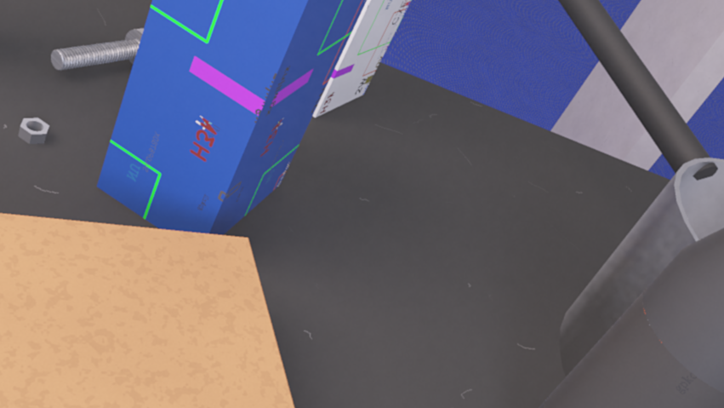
Comparing pixel x=199, y=359 and the bolt located at x=98, y=52, the smaller distance from the camera belongs to pixel x=199, y=359.
Seen from the camera, the nut located at x=33, y=130 lies at a depth of 0.423 m.
From where the picture was taken, pixel x=141, y=40 is about 0.361 m away.
The distance between the lens and pixel x=505, y=192 is 0.586 m.
